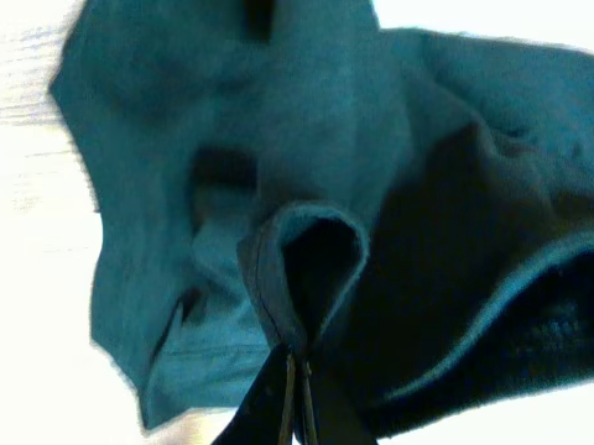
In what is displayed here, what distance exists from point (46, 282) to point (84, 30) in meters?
0.157

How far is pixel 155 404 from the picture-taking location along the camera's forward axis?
0.300 meters

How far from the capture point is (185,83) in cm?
20.9

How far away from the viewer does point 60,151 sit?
217 millimetres

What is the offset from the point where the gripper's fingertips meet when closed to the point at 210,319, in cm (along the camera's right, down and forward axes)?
(-5.5, 2.8, 16.1)

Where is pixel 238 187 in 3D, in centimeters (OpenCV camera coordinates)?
(-3.3, -2.0, 22.7)

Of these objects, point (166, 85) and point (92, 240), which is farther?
point (92, 240)

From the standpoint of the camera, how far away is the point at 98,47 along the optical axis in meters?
0.195

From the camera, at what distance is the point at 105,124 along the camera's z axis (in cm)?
21.3

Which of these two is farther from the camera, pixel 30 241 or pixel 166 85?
pixel 30 241

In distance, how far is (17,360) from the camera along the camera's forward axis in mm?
285

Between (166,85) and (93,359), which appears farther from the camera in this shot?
(93,359)

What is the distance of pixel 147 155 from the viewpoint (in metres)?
0.224

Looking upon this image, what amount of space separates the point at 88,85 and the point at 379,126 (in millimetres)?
151

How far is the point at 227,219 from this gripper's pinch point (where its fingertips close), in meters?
0.143

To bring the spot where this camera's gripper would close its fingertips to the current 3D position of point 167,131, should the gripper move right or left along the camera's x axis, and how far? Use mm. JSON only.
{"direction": "left", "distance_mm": 71}

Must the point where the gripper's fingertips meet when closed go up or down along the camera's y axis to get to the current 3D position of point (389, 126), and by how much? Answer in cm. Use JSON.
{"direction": "up", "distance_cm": 8.6}

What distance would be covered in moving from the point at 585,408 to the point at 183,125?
420mm

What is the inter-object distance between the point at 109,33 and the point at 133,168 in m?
0.069

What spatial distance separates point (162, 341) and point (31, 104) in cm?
16.3

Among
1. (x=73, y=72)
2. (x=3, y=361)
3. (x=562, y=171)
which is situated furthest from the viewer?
(x=3, y=361)

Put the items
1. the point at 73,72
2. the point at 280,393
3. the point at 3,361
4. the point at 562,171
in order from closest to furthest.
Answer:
the point at 280,393, the point at 73,72, the point at 562,171, the point at 3,361

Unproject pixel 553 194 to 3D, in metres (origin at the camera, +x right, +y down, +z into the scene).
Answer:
(0.141, -0.015, 0.217)

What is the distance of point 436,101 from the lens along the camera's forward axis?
0.219 metres

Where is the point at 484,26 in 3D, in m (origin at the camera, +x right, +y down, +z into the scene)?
(0.096, -0.101, 0.204)

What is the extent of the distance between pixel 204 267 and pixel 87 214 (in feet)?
0.245

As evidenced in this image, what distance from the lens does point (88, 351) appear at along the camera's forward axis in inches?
11.30
